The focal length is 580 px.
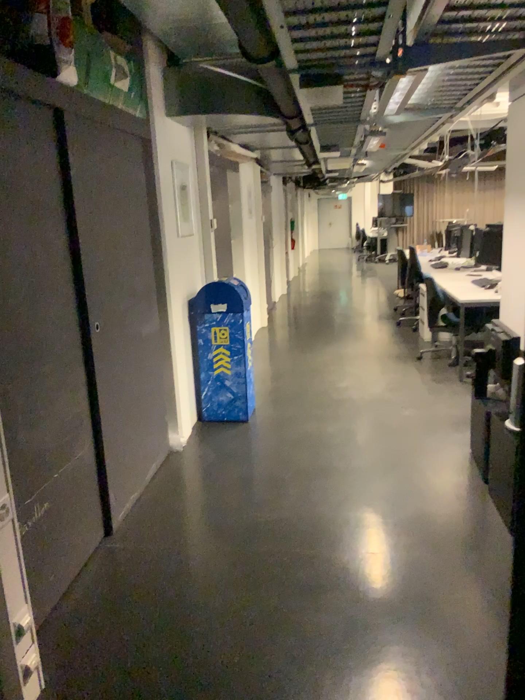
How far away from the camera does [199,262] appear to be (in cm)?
468

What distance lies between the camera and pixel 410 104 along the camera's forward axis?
344 centimetres

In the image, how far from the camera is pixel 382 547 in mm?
2707

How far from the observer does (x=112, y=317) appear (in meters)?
2.97

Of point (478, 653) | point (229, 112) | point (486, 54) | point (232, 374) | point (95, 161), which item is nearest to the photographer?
point (478, 653)

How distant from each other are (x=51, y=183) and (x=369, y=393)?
127 inches

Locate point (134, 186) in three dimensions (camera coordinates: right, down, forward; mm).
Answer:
(-735, -902, 3354)

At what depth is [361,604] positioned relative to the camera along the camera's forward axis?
2318 mm

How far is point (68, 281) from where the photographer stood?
2.55m

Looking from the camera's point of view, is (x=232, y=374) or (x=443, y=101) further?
(x=232, y=374)

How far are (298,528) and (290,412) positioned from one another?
5.46ft

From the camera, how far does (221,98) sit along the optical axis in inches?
153

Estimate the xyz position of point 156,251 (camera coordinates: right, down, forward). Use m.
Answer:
(-0.68, -0.59, 3.76)

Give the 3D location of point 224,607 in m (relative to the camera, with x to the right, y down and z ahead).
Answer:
(-0.15, 1.07, 2.34)

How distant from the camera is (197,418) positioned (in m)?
4.49

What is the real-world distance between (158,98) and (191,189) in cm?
106

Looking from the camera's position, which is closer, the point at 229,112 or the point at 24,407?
the point at 24,407

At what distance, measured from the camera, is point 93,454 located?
9.06ft

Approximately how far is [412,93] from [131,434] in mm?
2424

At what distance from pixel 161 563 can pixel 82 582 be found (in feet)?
1.15

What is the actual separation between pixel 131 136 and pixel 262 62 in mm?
1046

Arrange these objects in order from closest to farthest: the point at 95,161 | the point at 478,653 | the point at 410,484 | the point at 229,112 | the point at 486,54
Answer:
the point at 478,653, the point at 486,54, the point at 95,161, the point at 410,484, the point at 229,112

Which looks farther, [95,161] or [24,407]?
[95,161]
